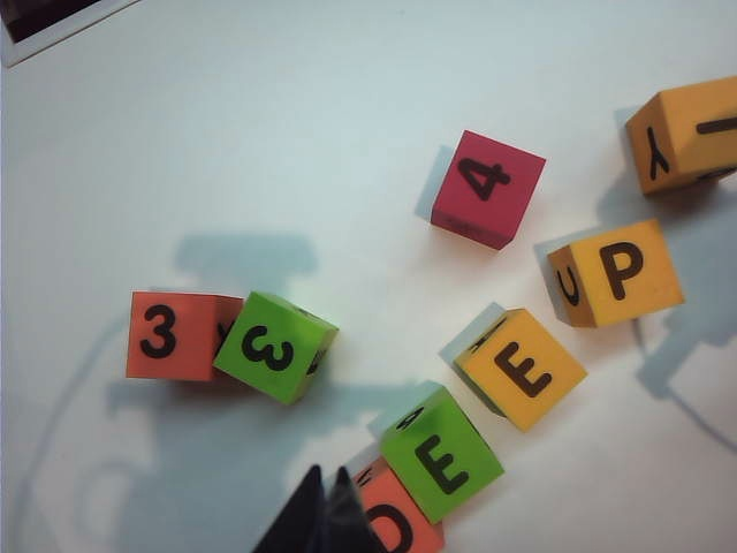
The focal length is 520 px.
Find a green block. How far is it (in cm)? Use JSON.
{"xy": [274, 346], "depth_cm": 30.4}
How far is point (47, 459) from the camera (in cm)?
36.0
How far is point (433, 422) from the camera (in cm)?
29.5
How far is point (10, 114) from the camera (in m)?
0.383
